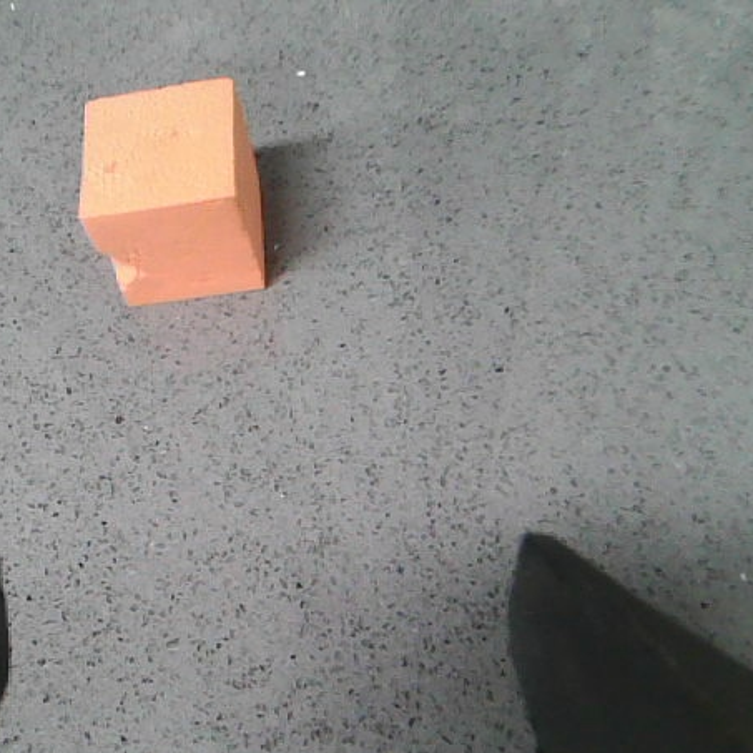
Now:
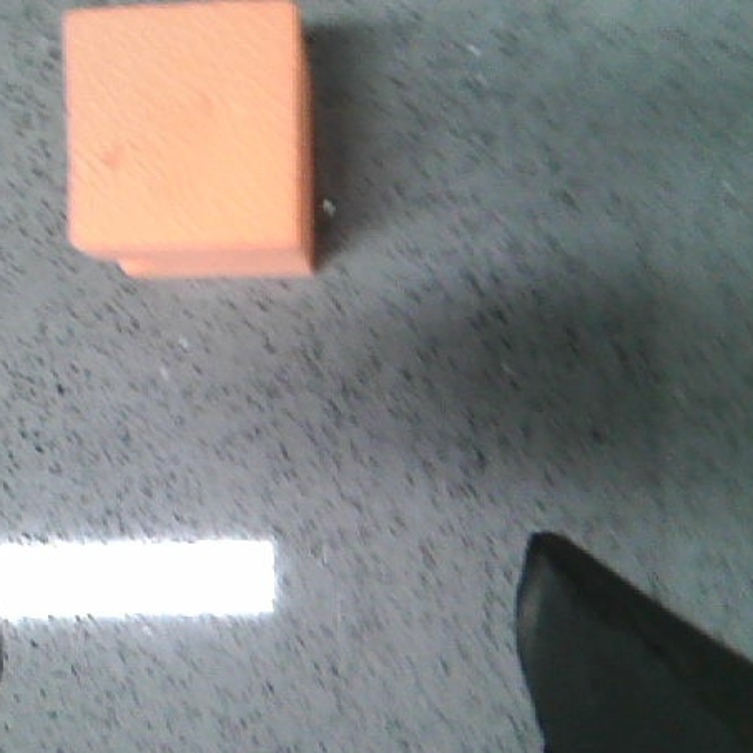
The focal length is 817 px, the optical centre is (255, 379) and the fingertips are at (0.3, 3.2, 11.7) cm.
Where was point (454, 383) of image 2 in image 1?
[380, 345]
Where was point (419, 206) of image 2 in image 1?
[342, 237]
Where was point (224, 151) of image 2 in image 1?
[185, 154]
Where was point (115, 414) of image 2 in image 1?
[111, 402]
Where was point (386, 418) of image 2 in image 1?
[329, 377]
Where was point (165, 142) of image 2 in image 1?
[146, 155]
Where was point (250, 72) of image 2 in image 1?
[203, 113]
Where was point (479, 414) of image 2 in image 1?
[403, 365]
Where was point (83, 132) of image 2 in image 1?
[94, 158]
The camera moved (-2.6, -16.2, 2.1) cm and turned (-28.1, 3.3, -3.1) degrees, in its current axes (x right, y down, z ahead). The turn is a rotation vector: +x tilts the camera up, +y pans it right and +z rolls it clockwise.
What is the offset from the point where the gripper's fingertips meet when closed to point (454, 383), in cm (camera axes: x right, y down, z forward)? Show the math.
In image 1: (380, 345)
Lens distortion: small
Corrected for the turn = (380, 345) rotated by (28.1, -3.3, 3.1) degrees = (361, -92)
Disparity in y = -92 - 383 = -475 px
Pixels from centre = -92 - 379 = -471 px
Depth = (focal length * move down - pixels from centre * move ahead) / disparity = (817 * (-16.2) - (-471) * 2.1) / (-475) = (-13235.4 - (-989.1)) / (-475) = -12246.3 / (-475) = 25.8 cm
Right of the camera = (x - centre x) * depth / focal length = (454 - 255) * 25.8 / 817 = 6.3 cm
Down from the camera = (y - centre y) * depth / focal length = (383 - 379) * 25.8 / 817 = 0.1 cm
Offset = (right, down, depth) - fingertips = (6.3, 0.1, 25.8) - (0.3, 3.2, 11.7) = (6.0, -3.1, 14.1) cm
Would closing now pinch that exact spot? no
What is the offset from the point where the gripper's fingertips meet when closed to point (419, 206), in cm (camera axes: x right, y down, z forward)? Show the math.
In image 1: (342, 237)
Lens distortion: small
Corrected for the turn = (342, 237) rotated by (28.1, -3.3, 3.1) degrees = (331, -250)
Disparity in y = -250 - 206 = -456 px
Pixels from centre = -250 - 379 = -629 px
Depth = (focal length * move down - pixels from centre * move ahead) / disparity = (817 * (-16.2) - (-629) * 2.1) / (-456) = (-13235.4 - (-1320.9)) / (-456) = -11914.5 / (-456) = 26.1 cm
Right of the camera = (x - centre x) * depth / focal length = (419 - 255) * 26.1 / 817 = 5.2 cm
Down from the camera = (y - centre y) * depth / focal length = (206 - 379) * 26.1 / 817 = -5.5 cm
Offset = (right, down, depth) - fingertips = (5.2, -5.5, 26.1) - (0.3, 3.2, 11.7) = (4.9, -8.7, 14.4) cm
Would closing now pinch that exact spot? no
